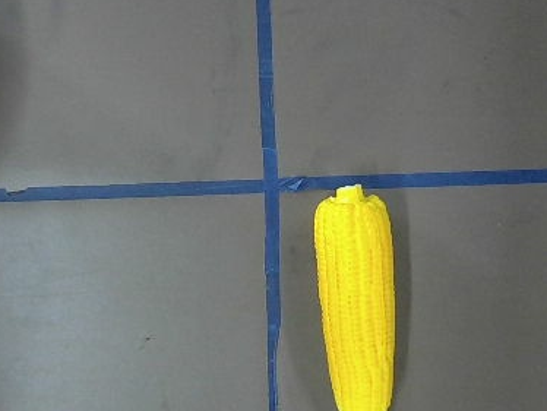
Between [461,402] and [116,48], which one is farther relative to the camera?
[461,402]

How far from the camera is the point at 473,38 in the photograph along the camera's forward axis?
0.46 metres

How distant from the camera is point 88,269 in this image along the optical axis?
471mm

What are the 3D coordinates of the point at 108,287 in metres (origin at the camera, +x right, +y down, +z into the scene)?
(-0.116, 0.058, 0.473)

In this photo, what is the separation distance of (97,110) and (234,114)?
9.4 cm

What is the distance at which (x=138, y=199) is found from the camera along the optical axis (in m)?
0.47

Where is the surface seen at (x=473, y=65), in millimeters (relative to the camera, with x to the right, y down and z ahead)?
(132, -93, 459)

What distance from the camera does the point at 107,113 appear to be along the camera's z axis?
459mm

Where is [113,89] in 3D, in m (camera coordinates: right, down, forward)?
(-0.109, -0.079, 0.457)

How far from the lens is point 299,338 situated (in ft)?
1.57

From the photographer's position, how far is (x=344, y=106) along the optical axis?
461 millimetres

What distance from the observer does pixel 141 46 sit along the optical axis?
0.45 meters

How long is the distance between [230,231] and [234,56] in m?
0.12

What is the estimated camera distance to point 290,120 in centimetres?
46.1

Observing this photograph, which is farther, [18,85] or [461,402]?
[461,402]

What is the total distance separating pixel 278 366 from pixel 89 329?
0.14 m

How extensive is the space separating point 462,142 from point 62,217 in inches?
10.99

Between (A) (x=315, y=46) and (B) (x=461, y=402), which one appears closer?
(A) (x=315, y=46)

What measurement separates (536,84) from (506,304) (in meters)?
0.15

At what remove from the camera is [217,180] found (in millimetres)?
466

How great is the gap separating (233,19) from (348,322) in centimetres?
21.3
